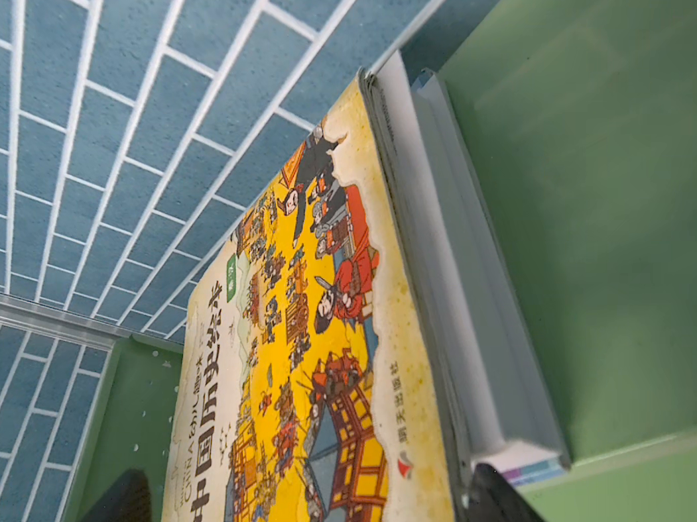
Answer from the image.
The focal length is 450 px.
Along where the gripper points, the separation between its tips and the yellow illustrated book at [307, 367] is 8 cm.
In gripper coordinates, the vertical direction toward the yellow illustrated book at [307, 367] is down.
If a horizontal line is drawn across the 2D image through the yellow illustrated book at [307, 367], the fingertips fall below it.
